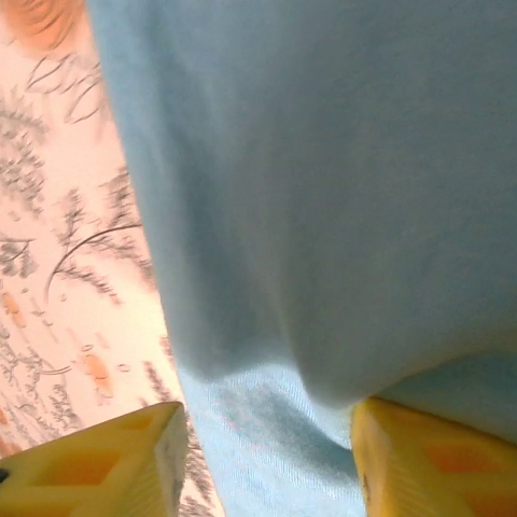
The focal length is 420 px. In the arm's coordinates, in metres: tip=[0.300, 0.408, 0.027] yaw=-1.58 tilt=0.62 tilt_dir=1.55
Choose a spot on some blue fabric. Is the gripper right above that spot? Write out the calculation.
Blue fabric: at (369, 178)
Where the gripper would land: (293, 395)
Offset right in the image ≈ 0.014 m
Offset up in the image ≈ 0.054 m
Image right, in the arm's axes = (cos(yaw), sin(yaw)) = (cos(-1.58), sin(-1.58)) = (-0.009, -1.000)
Image up, in the arm's axes = (-sin(yaw), cos(yaw)) = (1.000, -0.009)
Move = offset right × image right + offset up × image up = 0.014 × (-0.009, -1.000) + 0.054 × (1.000, -0.009) = (0.054, -0.014) m
Target = tip + move = (0.300, 0.408) + (0.054, -0.014) = (0.354, 0.394) m
Length of the move = √(0.054² + (-0.014)²) = 0.056 m
Lined up (within 0.02 m)? 0.056 ≥ 0.02, so no
